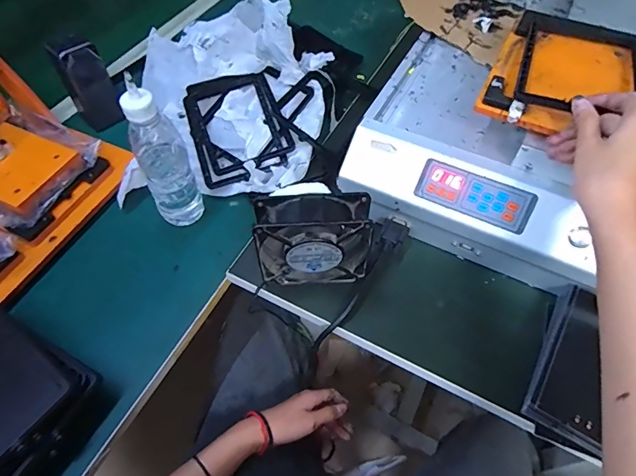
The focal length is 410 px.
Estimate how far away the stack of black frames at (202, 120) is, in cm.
60.8
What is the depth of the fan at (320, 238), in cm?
45.2
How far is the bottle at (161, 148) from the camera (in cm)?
49.2
